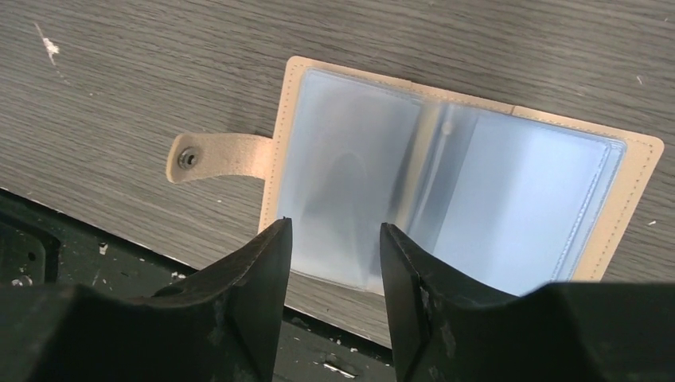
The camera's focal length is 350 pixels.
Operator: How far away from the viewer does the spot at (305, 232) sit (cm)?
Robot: About 17.7 cm
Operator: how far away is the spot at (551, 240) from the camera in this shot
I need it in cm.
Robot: About 15.0 cm
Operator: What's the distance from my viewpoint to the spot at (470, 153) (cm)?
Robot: About 14.9 cm
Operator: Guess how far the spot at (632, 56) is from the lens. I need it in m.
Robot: About 0.131 m
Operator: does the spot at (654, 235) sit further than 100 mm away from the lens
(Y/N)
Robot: Y
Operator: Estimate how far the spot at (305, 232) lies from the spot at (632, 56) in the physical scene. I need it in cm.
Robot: About 15.6 cm
